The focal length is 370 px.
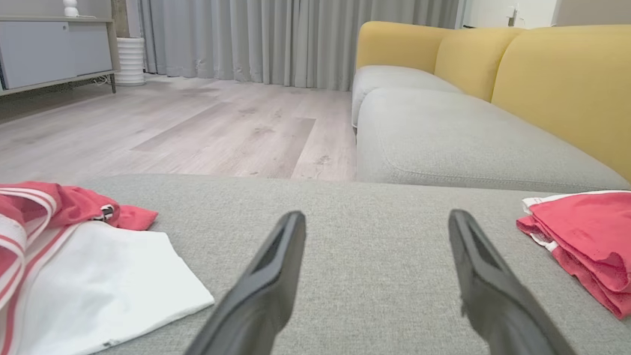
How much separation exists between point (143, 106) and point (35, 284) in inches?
99.37

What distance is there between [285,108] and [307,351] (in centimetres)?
261.5

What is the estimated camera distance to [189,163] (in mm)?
1615

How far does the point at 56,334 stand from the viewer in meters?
0.239

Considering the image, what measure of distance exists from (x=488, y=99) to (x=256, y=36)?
264.0 cm

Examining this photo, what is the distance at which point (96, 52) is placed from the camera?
2.632m

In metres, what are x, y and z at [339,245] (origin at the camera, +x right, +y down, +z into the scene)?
(0.023, 0.062, 0.335)

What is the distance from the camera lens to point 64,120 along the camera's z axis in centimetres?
214.4

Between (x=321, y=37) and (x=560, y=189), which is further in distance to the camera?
(x=321, y=37)

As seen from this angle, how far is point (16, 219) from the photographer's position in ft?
0.834

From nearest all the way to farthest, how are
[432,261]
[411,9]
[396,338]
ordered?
[396,338] → [432,261] → [411,9]

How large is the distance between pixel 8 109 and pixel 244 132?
1.358 metres

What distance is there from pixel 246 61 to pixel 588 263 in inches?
150.82

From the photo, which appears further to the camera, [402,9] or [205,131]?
[402,9]

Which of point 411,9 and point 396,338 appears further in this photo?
point 411,9

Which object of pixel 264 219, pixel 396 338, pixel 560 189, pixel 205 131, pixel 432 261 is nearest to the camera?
pixel 396 338

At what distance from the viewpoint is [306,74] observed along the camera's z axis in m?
3.775

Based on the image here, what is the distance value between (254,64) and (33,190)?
370.7cm

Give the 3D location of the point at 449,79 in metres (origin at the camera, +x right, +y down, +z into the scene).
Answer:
(0.866, -0.644, 2.302)

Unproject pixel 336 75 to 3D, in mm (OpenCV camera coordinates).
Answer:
(217, -1030, 3751)

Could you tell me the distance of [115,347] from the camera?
0.779 feet

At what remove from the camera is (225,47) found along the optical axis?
3767 millimetres

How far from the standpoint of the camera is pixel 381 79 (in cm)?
192.6
